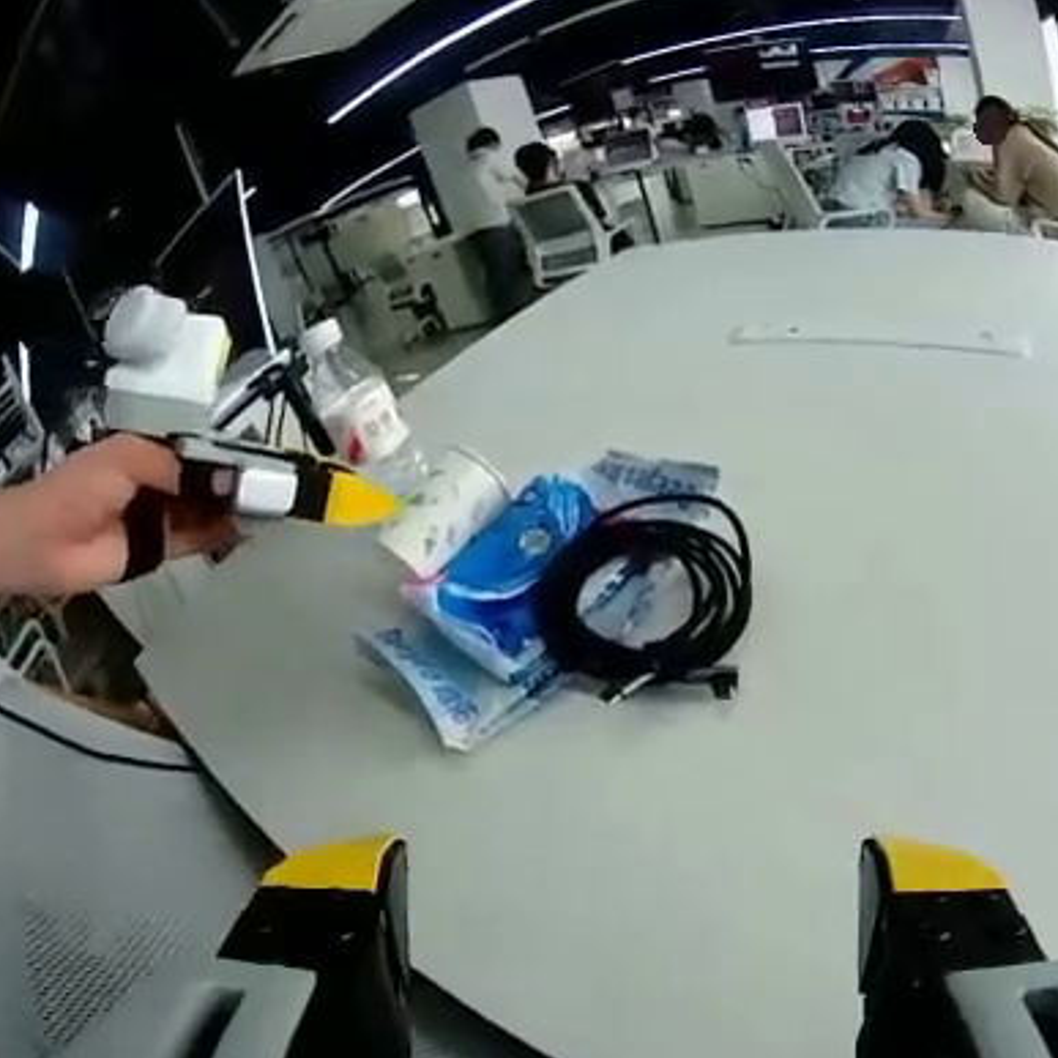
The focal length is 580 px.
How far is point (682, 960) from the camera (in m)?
0.17
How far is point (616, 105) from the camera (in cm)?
260.8
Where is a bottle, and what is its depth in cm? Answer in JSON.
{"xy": [351, 392], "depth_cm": 37.5}
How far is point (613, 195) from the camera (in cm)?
316.3
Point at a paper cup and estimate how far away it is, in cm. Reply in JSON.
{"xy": [466, 493], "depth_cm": 34.8}
